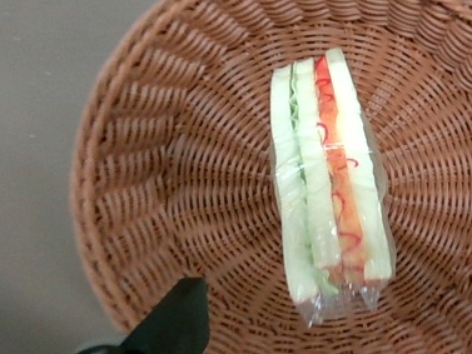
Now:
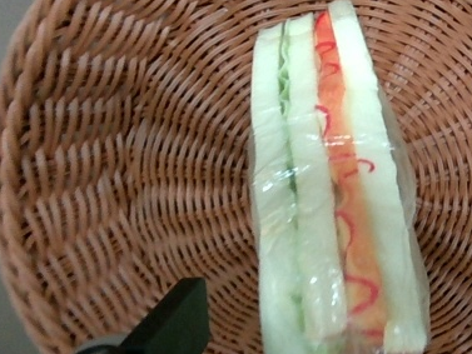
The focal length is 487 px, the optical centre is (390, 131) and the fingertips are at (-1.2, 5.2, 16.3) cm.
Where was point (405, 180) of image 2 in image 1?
[379, 173]
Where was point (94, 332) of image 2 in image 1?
[142, 295]
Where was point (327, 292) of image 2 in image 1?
[328, 237]
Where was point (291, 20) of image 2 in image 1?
[297, 62]
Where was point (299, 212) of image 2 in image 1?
[308, 191]
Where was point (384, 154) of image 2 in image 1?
[365, 155]
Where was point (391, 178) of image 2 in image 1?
[369, 170]
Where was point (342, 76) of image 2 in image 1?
[335, 103]
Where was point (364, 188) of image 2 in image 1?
[351, 176]
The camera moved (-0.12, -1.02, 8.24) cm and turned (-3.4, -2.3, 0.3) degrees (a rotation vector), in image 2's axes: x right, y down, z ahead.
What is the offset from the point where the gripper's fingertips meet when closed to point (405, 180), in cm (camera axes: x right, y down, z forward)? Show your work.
Match in image 1: (379, 173)
Lens distortion: small
Without the rotation = (379, 173) rotated by (3.4, 2.3, -0.3) degrees = (399, 144)
Shift in y = 144 - 180 = -36 px
Pixels from centre = 144 - 131 = 13 px
Depth = (focal length × move down - pixels from centre × move ahead) / shift = (487 × (-1.02) - 13 × 8.24) / (-36) = (-496.74 - 107.12) / (-36) = -603.86 / (-36) = 16.8 cm
Right of the camera = (x - centre x) × depth / focal length = (405 - 390) × 16.8 / 487 = 0.5 cm
Down from the camera = (y - centre y) × depth / focal length = (180 - 131) × 16.8 / 487 = 1.7 cm
From the fingertips = (right, down, depth) - fingertips = (0.5, 1.7, 16.8) - (-1.2, 5.2, 16.3) = (1.7, -3.5, 0.5) cm
Would the fingertips close on that exact spot? no
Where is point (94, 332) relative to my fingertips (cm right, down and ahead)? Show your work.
Match in image 1: (142, 295)
Lens distortion: small
Without the rotation = (142, 295) rotated by (3.4, 2.3, -0.3) degrees = (171, 262)
Shift in x = 171 - 94 = 77 px
Pixels from centre = 171 - 390 = -219 px
Depth = (focal length × move right - pixels from centre × move ahead) / shift = (487 × (-0.12) - (-219) × 8.24) / 77 = (-58.44 - (-1804.56)) / 77 = 1746.12 / 77 = 22.7 cm
Right of the camera ≈ -14.0 cm
Down from the camera ≈ 9.4 cm
From the fingertips = (right, down, depth) - fingertips = (-14.0, 9.4, 22.7) - (-1.2, 5.2, 16.3) = (-12.8, 4.2, 6.4) cm
Would the fingertips close on that exact spot? no
